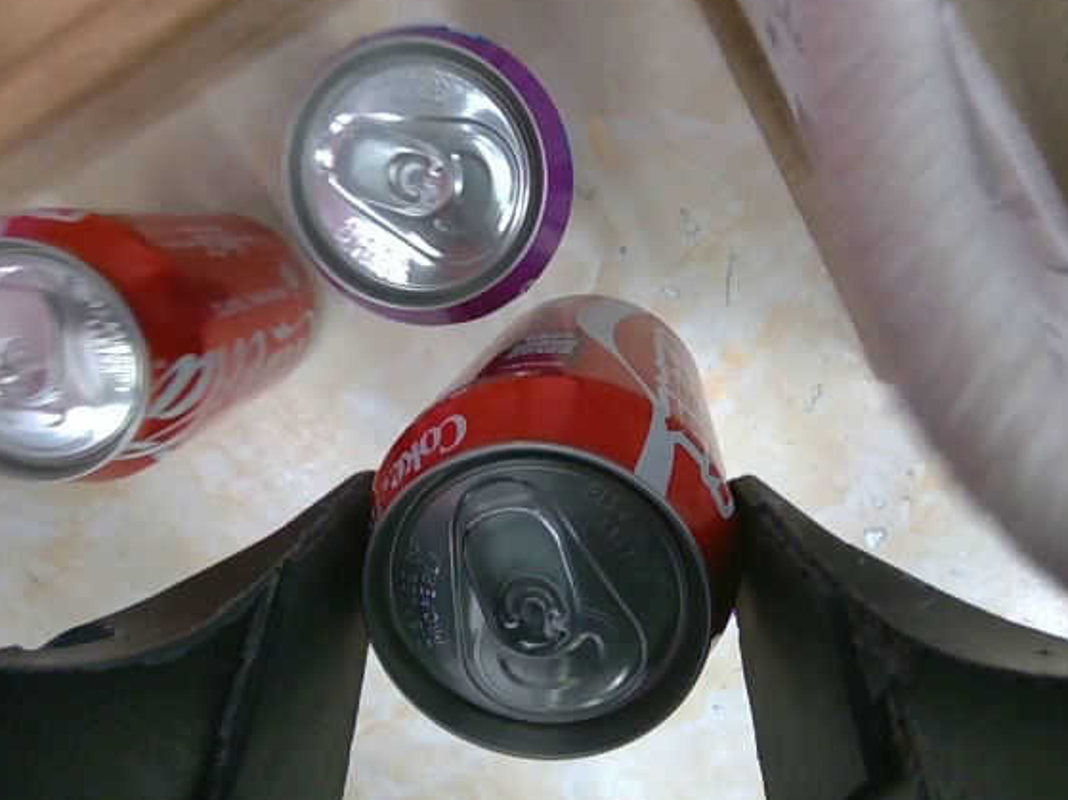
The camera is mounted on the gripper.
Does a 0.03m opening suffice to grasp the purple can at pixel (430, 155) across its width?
No
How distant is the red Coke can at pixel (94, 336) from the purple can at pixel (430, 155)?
0.083m
